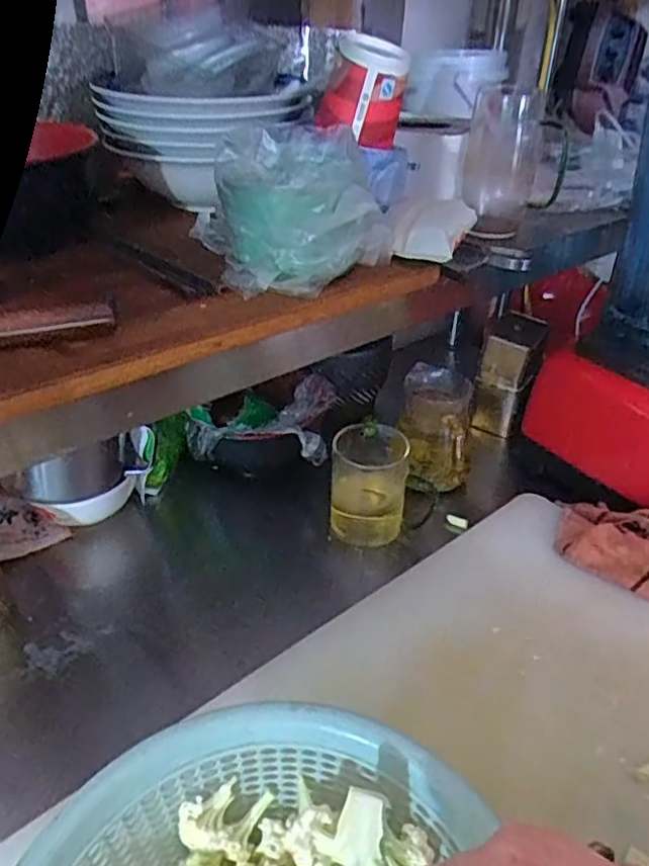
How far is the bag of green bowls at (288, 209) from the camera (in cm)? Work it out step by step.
Edges: (191, 231), (385, 230)
Physical size: about 15.2 cm
Size in the image = sqrt((385 - 191)^2 + (231 - 230)^2) = 194 px
Focal length: about 650 px
Depth = focal length * physical size / size in the image = 650 * 15.2 / 194 = 50.9 cm
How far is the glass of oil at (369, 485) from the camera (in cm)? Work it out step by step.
Edges: (371, 422), (367, 547)
Physical size: about 13.8 cm
Size in the image = sqrt((371 - 367)^2 + (547 - 422)^2) = 125 px
Depth = focal length * physical size / size in the image = 650 * 13.8 / 125 = 71.8 cm
